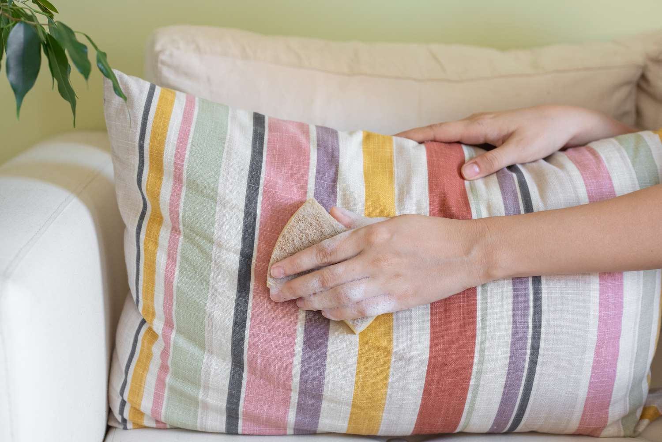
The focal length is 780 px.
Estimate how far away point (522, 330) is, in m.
0.615
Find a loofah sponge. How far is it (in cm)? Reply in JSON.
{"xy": [304, 238], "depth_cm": 60.2}
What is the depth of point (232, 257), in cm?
61.0
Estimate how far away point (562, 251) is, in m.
0.604
